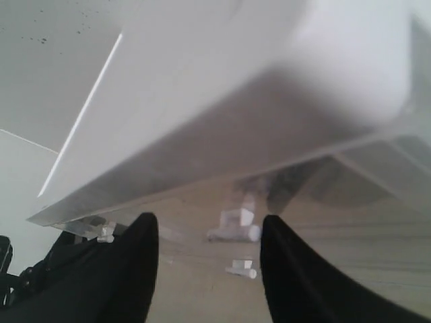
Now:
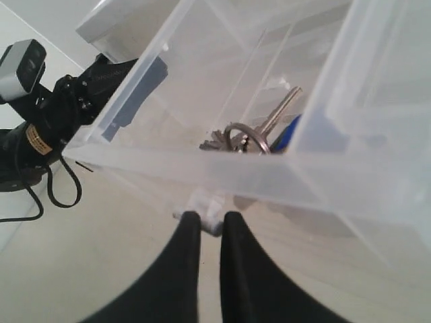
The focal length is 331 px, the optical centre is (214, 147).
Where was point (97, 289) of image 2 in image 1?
out of view
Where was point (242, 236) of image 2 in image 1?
on the gripper
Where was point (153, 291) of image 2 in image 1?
on the gripper
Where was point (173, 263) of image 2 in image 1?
on the gripper
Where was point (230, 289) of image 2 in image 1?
on the gripper
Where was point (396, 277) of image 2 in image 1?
out of view
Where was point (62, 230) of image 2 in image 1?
out of view
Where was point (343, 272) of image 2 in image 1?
out of view
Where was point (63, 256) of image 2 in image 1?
out of view
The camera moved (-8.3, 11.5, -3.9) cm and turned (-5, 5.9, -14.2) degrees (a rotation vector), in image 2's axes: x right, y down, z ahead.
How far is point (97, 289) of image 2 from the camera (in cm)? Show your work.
In image 1: out of view, so can't triangulate
Depth ≈ 46.3 cm
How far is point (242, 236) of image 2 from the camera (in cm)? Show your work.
In image 1: it moves with the camera, so can't triangulate
Depth ≈ 9.7 cm
